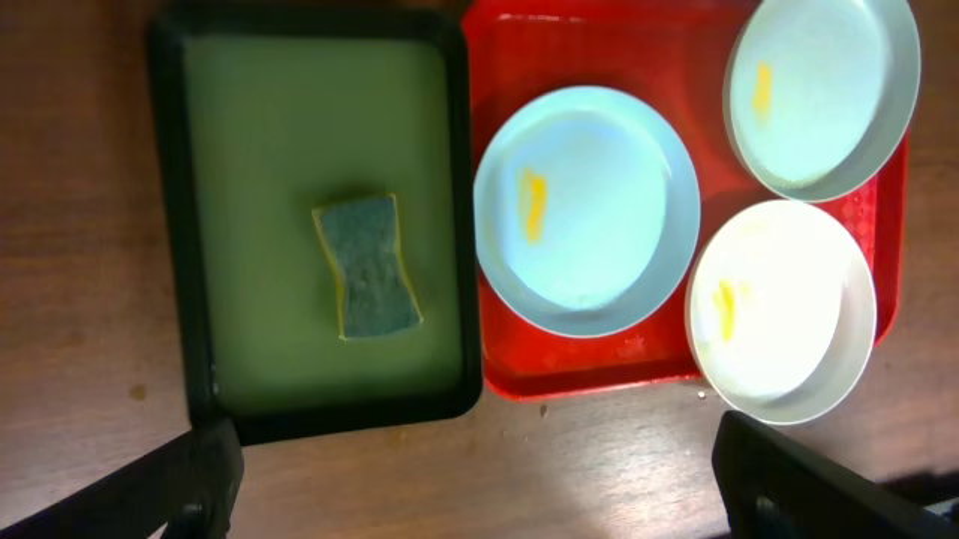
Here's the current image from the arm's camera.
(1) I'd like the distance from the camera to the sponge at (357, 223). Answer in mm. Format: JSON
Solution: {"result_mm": 326}
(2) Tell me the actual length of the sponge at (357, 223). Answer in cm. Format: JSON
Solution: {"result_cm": 9.1}
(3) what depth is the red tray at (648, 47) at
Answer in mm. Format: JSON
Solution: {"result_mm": 394}
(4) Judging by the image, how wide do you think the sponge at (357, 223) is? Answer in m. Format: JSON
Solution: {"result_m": 0.045}
